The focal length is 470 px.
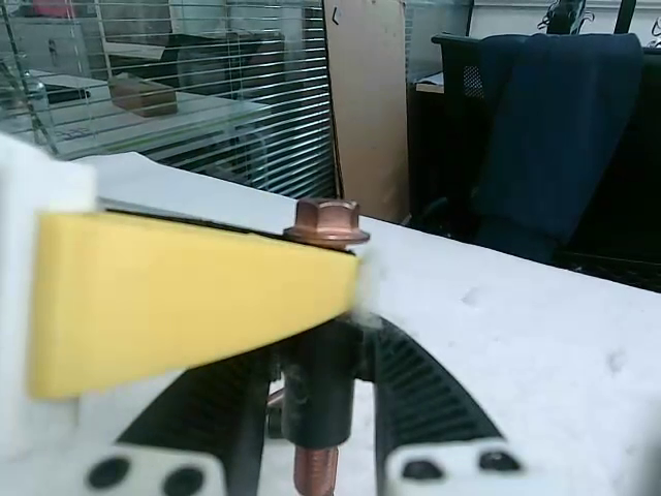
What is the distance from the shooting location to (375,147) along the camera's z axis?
96.8 centimetres

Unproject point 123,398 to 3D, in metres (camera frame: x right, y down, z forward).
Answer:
(-0.116, 0.090, 0.269)

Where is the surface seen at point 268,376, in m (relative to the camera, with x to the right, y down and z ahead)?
(-0.013, 0.031, 0.108)

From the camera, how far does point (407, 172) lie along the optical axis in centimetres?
110.0

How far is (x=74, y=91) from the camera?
57.0 cm

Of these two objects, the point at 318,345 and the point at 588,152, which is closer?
the point at 318,345

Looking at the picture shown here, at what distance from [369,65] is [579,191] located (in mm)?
625

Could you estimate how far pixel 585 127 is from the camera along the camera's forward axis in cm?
35.2

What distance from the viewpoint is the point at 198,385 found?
9.8 centimetres

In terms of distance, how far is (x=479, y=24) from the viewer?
128.2 cm

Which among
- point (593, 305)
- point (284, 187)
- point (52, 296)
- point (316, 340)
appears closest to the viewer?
point (52, 296)

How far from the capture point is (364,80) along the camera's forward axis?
0.89 metres

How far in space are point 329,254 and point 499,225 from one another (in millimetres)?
338

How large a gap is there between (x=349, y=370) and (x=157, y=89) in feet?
2.10

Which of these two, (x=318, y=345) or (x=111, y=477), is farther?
(x=318, y=345)

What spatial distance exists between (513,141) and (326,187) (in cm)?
60.0

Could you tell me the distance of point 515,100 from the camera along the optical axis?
0.38 meters

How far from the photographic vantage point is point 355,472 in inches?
8.98

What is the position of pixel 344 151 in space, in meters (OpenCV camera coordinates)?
(0.035, -0.171, 0.890)

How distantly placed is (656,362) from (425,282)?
0.497ft

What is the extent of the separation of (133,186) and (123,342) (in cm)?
47.1

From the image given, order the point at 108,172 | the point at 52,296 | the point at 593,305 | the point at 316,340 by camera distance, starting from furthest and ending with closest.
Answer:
1. the point at 108,172
2. the point at 593,305
3. the point at 316,340
4. the point at 52,296

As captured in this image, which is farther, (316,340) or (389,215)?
(389,215)
